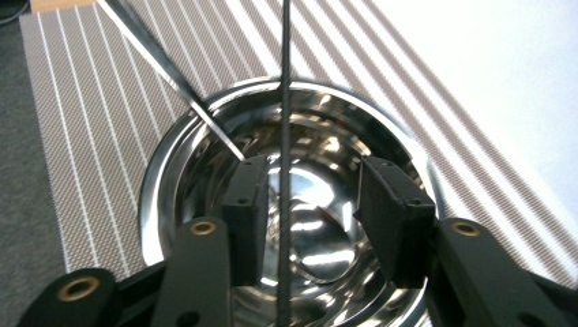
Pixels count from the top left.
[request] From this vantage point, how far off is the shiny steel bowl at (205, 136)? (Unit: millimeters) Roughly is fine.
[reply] 146 millimeters
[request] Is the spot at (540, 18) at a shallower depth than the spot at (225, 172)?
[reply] No
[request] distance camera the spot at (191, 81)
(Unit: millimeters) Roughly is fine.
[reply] 216 millimeters
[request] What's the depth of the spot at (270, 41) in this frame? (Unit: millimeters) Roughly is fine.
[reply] 244 millimeters
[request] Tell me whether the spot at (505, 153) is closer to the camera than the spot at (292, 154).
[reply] No
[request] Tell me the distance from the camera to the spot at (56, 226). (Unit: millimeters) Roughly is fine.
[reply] 780 millimeters
